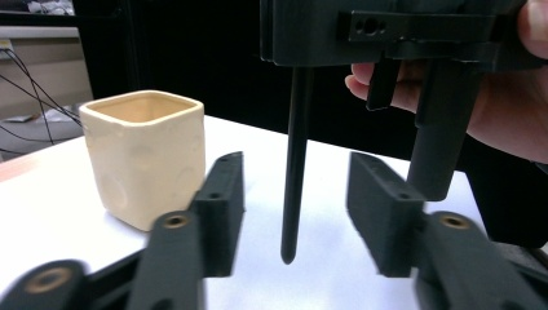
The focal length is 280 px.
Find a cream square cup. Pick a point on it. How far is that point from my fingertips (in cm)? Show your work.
Where the fingertips would meet: at (299, 170), depth ≈ 11.2 cm
Cream square cup: at (144, 125), depth ≈ 20.8 cm
Ahead = object depth - fingertip depth = 20.8 - 11.2 = 9.6 cm
Right of the fingertips ≈ -10.7 cm
Down from the fingertips ≈ -2.8 cm
Total distance = √(ahead² + right² + down²) = √(9.6² + (-10.7)² + (-2.8)²) = 14.6 cm
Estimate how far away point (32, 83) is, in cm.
126.8
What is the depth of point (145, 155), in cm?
21.8
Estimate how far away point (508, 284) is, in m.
0.05
